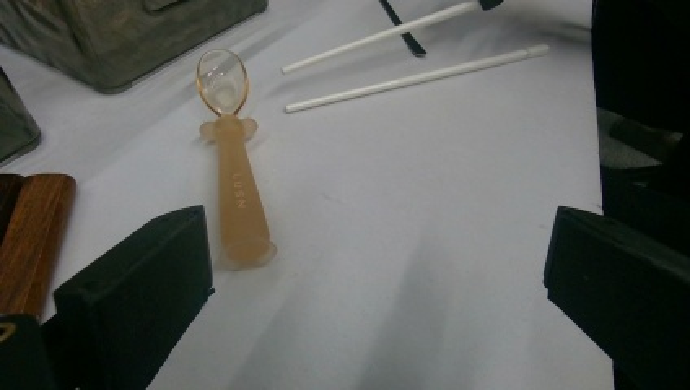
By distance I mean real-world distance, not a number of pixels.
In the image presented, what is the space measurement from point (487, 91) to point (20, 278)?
270mm

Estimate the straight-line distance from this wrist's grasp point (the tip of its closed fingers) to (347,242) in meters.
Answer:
0.04

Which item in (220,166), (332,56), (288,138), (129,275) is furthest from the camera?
(332,56)

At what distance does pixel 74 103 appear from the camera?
0.594 ft

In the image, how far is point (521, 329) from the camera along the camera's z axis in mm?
143

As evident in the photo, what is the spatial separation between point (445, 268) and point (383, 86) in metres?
0.13

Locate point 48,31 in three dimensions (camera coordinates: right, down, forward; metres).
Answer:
(-0.145, -0.080, 0.171)

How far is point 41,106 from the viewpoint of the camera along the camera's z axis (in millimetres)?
176

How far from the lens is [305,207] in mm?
164

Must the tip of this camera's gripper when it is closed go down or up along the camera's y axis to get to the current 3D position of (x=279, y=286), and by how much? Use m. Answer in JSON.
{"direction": "down", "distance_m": 0.028}

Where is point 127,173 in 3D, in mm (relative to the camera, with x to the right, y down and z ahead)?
(-99, -10, 160)

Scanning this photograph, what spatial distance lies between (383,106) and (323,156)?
61 millimetres

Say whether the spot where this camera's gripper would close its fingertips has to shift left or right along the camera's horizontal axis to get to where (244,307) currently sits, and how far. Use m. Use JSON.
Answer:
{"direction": "left", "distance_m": 0.047}

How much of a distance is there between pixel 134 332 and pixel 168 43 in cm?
19.4

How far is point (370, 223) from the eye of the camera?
0.16 meters

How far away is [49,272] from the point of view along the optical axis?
0.401 feet

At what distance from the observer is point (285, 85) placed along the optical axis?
0.719 feet

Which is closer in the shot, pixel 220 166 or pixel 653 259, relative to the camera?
pixel 653 259

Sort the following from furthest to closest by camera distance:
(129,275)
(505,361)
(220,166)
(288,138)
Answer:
(288,138)
(220,166)
(505,361)
(129,275)

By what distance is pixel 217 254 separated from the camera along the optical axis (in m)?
0.14

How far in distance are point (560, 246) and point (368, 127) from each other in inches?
5.61

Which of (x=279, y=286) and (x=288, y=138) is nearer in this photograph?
(x=279, y=286)

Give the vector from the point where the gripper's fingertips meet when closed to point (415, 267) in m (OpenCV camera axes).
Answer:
(0.021, 0.024, 0.039)

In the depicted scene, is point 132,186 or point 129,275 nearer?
point 129,275

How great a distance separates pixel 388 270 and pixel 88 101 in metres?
0.18

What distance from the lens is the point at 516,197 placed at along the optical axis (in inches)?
7.47

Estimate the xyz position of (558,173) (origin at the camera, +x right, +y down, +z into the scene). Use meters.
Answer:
(0.127, -0.013, 0.209)
